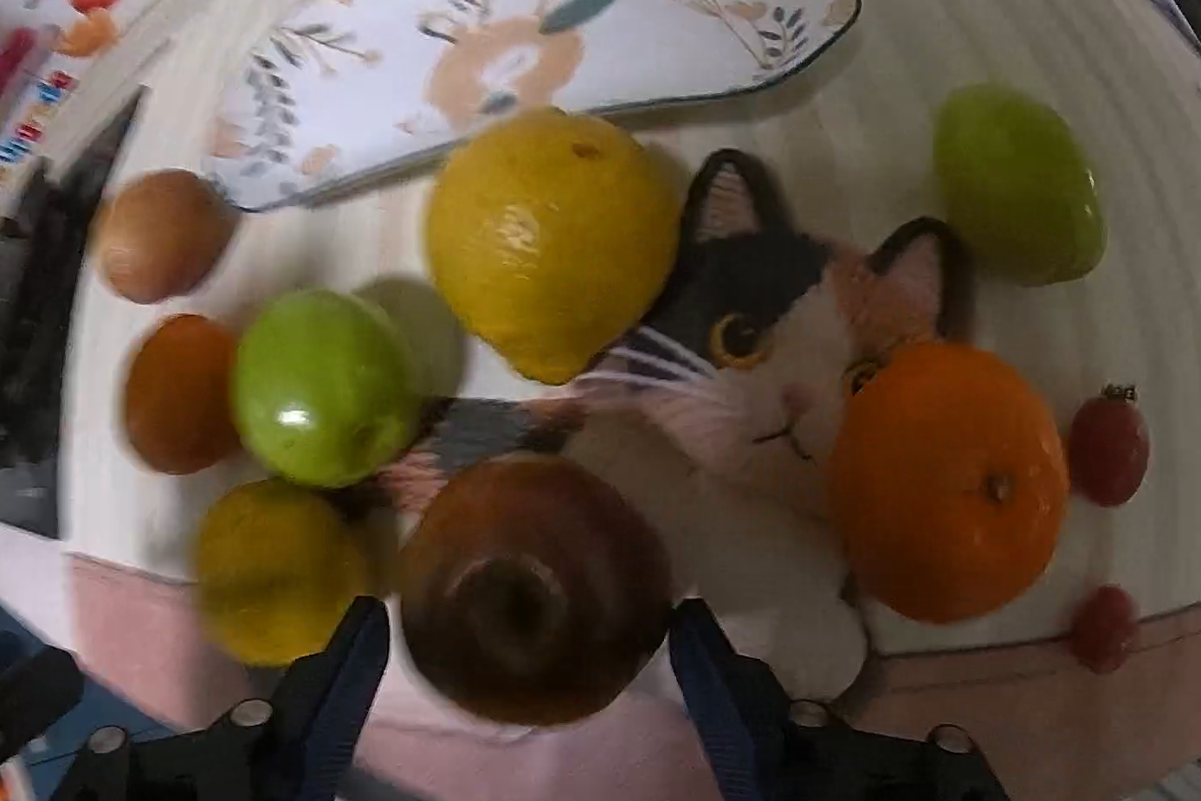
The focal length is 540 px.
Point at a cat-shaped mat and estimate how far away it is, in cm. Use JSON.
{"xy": [757, 366], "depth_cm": 13.4}
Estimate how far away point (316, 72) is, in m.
0.193
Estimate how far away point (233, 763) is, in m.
0.060
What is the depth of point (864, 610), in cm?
12.1
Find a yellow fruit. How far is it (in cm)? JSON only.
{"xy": [276, 570], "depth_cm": 13.7}
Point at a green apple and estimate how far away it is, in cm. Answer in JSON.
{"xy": [324, 388], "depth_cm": 12.9}
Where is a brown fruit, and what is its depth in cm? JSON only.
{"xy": [532, 587], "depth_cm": 9.5}
